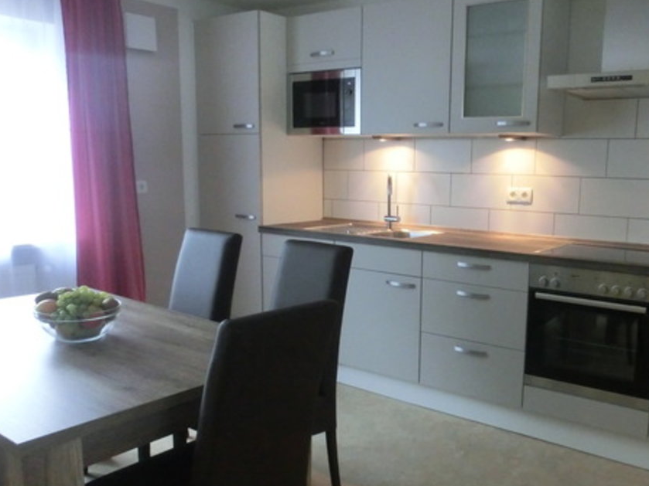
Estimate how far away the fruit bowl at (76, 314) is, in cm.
221.8
